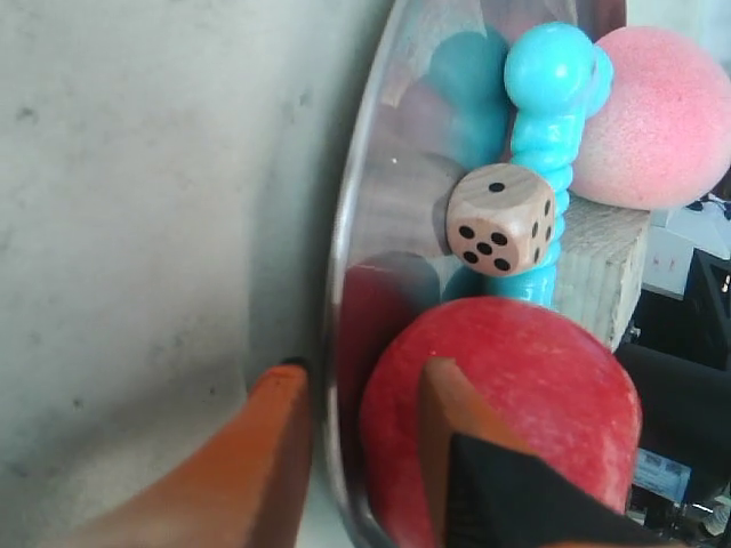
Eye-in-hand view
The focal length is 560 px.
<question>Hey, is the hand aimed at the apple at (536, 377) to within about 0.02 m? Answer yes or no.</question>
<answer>no</answer>
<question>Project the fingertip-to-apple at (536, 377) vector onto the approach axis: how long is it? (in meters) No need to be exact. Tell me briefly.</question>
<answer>0.02 m along the approach axis.</answer>
